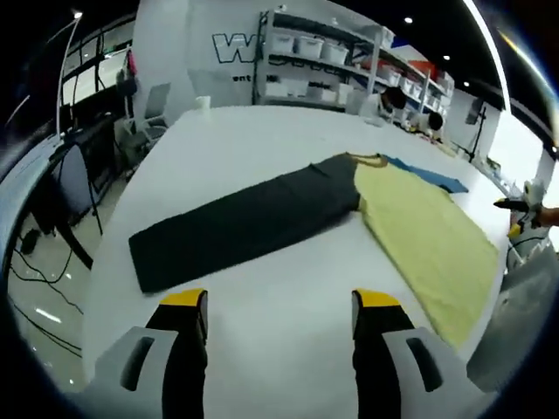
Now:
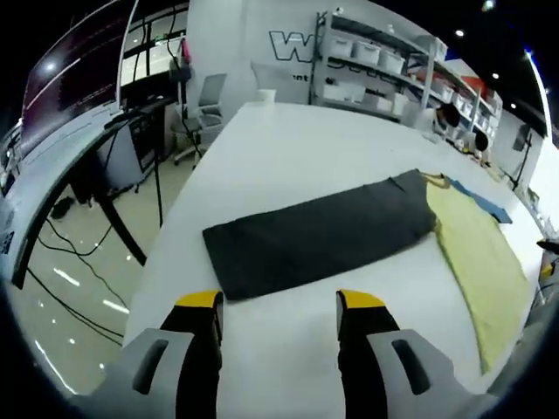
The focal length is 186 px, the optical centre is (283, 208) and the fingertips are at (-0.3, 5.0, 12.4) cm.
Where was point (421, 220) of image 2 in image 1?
[342, 201]
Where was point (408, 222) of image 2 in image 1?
[325, 205]
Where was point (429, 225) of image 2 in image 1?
[352, 205]
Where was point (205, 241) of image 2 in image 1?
[130, 247]
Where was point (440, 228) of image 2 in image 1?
[366, 207]
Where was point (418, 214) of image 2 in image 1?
[340, 196]
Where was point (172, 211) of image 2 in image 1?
[108, 225]
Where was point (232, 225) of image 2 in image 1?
[152, 229]
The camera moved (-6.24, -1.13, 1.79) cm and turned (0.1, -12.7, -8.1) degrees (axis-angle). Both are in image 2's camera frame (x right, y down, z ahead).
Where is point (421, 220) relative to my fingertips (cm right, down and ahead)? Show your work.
Match in image 1: (342, 201)
Lens distortion: too large to triangulate
Depth ~ 21.7 cm
Right of the camera ~ 20.3 cm
Down from the camera ~ 1.7 cm
From the fingertips = (right, down, depth) - fingertips = (20.3, 1.7, 21.7) - (-0.3, 5.0, 12.4) = (20.6, -3.3, 9.3) cm
Between the fingers? no
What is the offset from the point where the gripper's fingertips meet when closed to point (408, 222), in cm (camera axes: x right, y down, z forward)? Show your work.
Match in image 1: (325, 205)
Lens distortion: too large to triangulate
Depth ~ 21.9 cm
Right of the camera ~ 17.7 cm
Down from the camera ~ 1.9 cm
From the fingertips = (right, down, depth) - fingertips = (17.7, 1.9, 21.9) - (-0.3, 5.0, 12.4) = (18.0, -3.1, 9.5) cm
Between the fingers? no
